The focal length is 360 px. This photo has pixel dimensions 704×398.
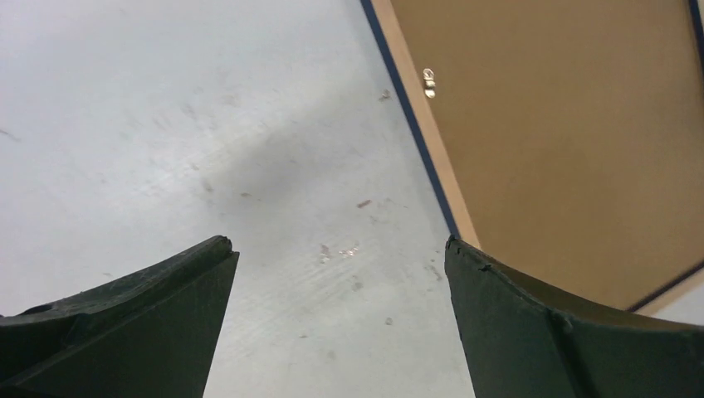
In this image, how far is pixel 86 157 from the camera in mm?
252

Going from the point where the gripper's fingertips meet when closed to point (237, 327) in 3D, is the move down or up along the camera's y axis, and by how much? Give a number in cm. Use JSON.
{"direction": "down", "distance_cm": 8.3}

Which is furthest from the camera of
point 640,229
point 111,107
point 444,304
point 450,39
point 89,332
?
point 640,229

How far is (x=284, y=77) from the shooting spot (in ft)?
0.92

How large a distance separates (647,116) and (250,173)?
1.323 feet

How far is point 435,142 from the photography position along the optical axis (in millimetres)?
309

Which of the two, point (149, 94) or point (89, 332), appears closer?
point (89, 332)

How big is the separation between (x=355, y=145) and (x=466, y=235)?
12.7 cm

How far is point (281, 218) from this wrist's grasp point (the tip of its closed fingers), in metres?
0.15

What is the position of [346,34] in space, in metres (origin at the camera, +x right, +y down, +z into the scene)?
(-0.003, -0.136, 0.287)

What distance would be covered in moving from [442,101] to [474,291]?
0.23 m

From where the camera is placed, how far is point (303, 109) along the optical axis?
0.936 feet

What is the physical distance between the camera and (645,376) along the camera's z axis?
5.0 centimetres

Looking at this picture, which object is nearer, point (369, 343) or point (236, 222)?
point (236, 222)

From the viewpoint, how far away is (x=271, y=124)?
281mm

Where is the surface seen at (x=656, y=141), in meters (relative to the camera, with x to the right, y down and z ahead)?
(0.323, -0.066, 0.375)

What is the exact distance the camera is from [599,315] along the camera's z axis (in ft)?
0.23

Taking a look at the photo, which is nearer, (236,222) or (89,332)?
(89,332)

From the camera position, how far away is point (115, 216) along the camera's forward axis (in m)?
0.26

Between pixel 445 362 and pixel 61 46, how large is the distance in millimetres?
400

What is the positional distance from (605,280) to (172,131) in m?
0.43

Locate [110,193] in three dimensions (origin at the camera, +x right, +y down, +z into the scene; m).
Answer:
(-0.173, -0.007, 0.258)

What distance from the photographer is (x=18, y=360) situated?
0.180ft

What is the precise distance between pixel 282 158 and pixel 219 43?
0.10 m

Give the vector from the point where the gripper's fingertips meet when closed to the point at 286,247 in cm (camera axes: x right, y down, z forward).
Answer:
(-4.7, 1.9, 14.4)

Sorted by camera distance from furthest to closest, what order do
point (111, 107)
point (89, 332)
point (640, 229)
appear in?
1. point (640, 229)
2. point (111, 107)
3. point (89, 332)

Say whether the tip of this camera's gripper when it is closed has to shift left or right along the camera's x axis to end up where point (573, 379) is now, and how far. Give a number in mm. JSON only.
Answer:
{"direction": "right", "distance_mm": 44}
